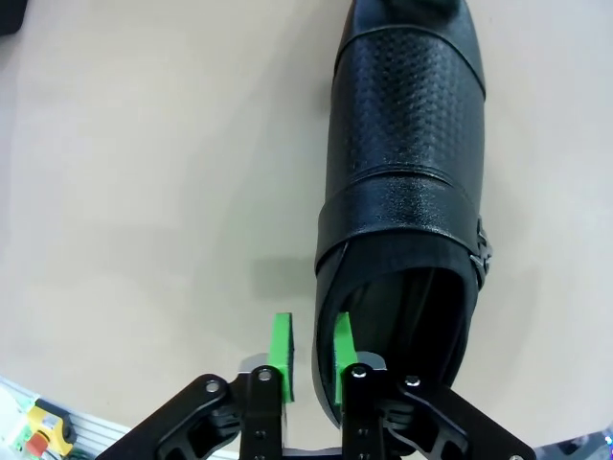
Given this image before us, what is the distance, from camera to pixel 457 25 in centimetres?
14.5

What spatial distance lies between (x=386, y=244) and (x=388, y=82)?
0.07m

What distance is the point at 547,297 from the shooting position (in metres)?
0.22

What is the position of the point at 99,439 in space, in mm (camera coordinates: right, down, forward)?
(-380, 370, 483)

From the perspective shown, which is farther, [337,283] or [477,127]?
[477,127]

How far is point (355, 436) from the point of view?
0.259 feet

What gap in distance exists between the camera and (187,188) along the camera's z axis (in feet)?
0.68

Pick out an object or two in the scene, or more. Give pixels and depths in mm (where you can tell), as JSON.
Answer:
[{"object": "black slip-on shoe", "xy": [407, 183], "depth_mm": 124}, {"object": "small metal buckle", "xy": [486, 251]}, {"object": "tan table", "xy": [145, 192], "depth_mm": 208}]

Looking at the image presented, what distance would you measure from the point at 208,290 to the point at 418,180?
0.16 meters

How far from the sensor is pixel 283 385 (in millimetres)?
101

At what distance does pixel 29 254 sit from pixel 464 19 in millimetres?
351

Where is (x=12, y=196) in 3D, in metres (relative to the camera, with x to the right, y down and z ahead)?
(-0.240, -0.034, 0.212)

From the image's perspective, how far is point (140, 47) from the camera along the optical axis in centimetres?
18.0

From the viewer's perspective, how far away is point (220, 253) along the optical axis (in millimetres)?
219

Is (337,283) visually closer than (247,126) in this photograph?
Yes

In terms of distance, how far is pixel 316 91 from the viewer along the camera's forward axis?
0.19m

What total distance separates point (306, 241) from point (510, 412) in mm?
253
